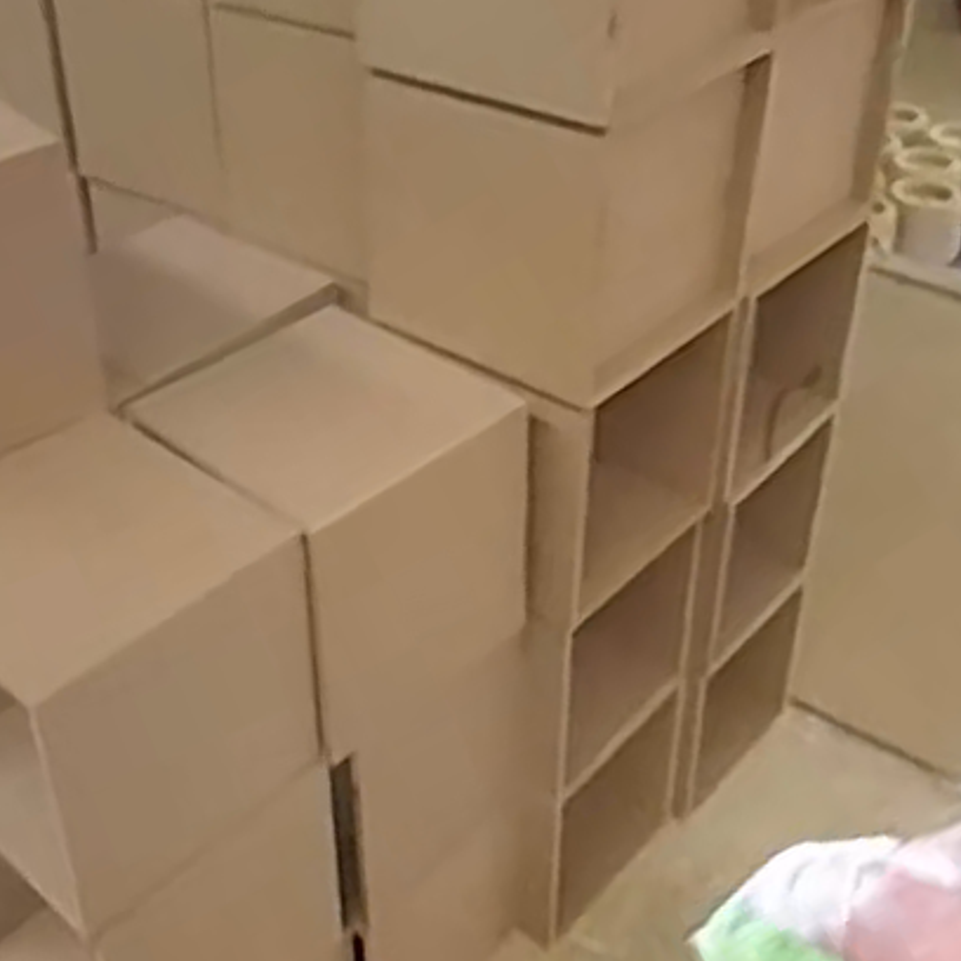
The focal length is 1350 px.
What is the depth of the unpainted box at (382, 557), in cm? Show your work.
Edges: (277, 331), (477, 661)
Real size ≈ 15.1 cm
Size in pixels = sqrt((477 - 277)^2 + (661 - 331)^2) = 386 px
Depth = focal length * real size / size in pixels = 1350 * 15.1 / 386 = 52.8 cm
